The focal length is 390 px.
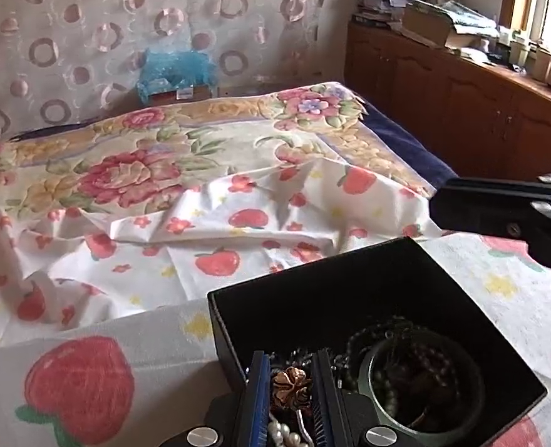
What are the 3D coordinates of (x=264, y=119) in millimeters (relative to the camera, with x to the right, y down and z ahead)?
(-36, -334, 1200)

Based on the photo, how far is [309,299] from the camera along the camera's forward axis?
0.21 meters

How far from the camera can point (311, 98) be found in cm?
128.9

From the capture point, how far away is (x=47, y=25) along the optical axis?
1.37 m

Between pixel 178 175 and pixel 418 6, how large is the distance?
1354 mm

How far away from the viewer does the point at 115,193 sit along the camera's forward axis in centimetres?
85.5

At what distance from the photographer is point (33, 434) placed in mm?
164

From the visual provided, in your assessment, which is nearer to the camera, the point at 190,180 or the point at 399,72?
the point at 190,180

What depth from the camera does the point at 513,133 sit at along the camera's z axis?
1.21 metres

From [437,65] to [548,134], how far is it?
60.2cm

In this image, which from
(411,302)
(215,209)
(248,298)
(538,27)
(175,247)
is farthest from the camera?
(538,27)

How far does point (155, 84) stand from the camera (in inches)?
67.66

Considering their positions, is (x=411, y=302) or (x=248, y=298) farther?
(x=411, y=302)

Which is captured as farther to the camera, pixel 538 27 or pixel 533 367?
pixel 538 27

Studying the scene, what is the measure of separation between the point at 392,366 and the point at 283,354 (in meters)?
0.06

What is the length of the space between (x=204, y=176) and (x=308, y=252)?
1.185ft

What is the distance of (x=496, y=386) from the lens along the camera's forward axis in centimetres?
16.4

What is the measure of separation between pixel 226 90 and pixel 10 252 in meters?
1.53

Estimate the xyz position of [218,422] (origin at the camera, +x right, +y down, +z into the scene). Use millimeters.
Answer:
(-14, 47, 83)

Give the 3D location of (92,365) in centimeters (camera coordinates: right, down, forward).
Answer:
(-11.4, 8.4, 20.7)

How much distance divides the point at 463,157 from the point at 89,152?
1.40 metres

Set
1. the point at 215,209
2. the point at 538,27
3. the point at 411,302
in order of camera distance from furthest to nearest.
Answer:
the point at 538,27, the point at 215,209, the point at 411,302

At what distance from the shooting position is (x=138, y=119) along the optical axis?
1157 mm
